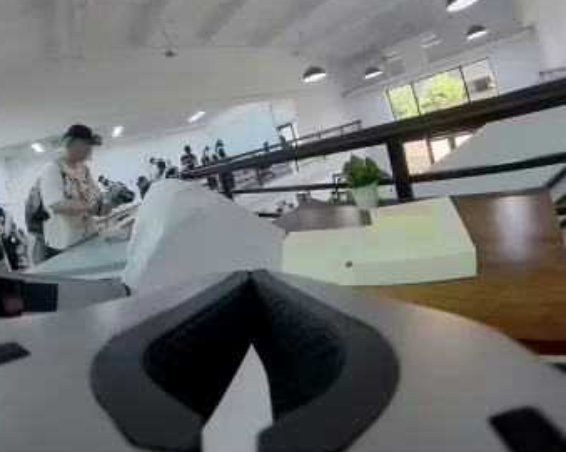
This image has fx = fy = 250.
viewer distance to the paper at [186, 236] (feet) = 0.8
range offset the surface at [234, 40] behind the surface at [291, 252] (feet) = 10.7
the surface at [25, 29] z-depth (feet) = 5.2
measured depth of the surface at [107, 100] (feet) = 10.7
